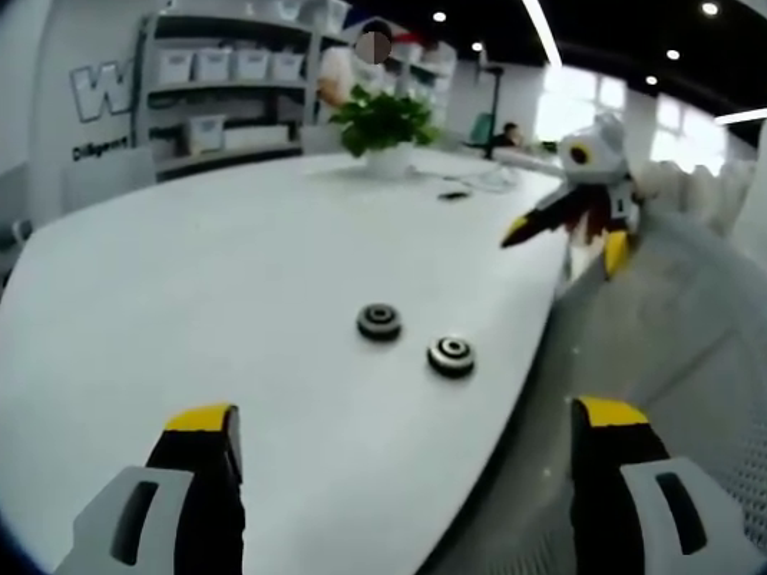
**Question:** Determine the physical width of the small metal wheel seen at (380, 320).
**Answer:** 41 mm.

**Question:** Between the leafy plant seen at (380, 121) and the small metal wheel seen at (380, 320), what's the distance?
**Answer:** 752 mm.

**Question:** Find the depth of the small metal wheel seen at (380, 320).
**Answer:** 284 mm.

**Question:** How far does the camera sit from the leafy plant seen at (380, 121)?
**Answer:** 854 mm.

